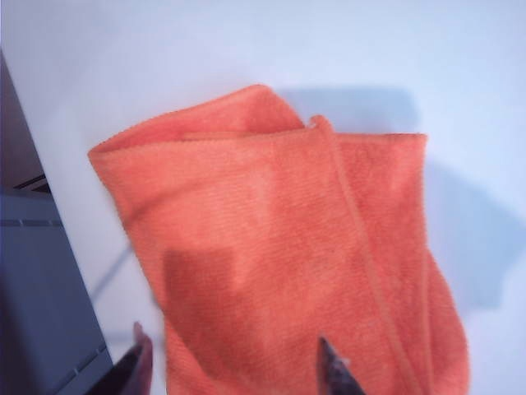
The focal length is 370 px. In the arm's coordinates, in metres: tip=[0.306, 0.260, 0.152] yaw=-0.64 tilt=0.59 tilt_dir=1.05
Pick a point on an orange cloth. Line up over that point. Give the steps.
Orange cloth: pixel (270, 246)
Where the gripper would land: (262, 284)
Error right in the picture ≈ 0.003 m
Error up in the picture ≈ 0.016 m
Picture right, in the arm's axes = (cos(yaw), sin(yaw)) = (cos(-0.64), sin(-0.64)) = (0.802, -0.597)
Picture up, in the arm's axes = (-sin(yaw), cos(yaw)) = (0.597, 0.802)
Move = error right * picture right + error up * picture up = 0.003 * (0.802, -0.597) + 0.016 * (0.597, 0.802) = (0.012, 0.011) m
New position = tip + move = (0.306, 0.260) + (0.012, 0.011) = (0.318, 0.271) m
Distance to move = sqrt(0.012^2 + 0.011^2) = 0.016 m
Lined up to begin with (within 0.02 m)? 0.016 < 0.02, so yes
